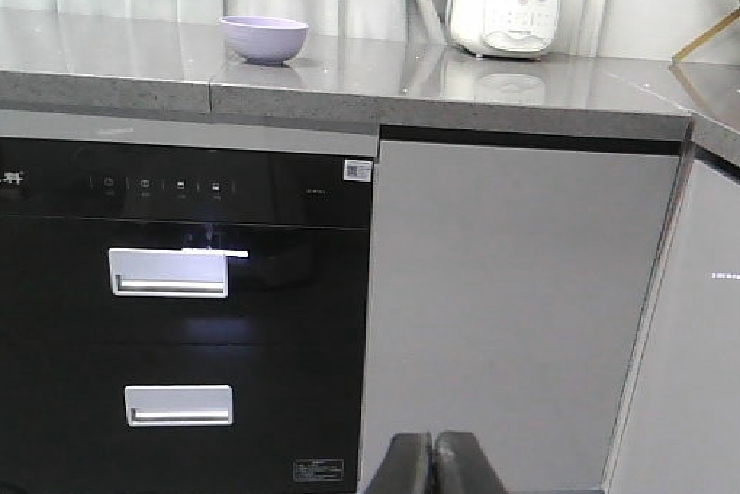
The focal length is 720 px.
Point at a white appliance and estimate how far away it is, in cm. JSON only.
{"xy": [499, 16], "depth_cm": 137.8}
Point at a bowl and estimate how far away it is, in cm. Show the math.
Position in the image: (264, 38)
Endpoints: (225, 39), (303, 39)
Size in the image = 303 - 225 = 78 px
Real size ~ 11.7 cm
Depth = focal length * real size / size in the image = 720 * 11.7 / 78 = 108.0 cm
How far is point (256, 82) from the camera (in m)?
1.00
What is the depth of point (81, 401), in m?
1.17
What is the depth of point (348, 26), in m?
1.57
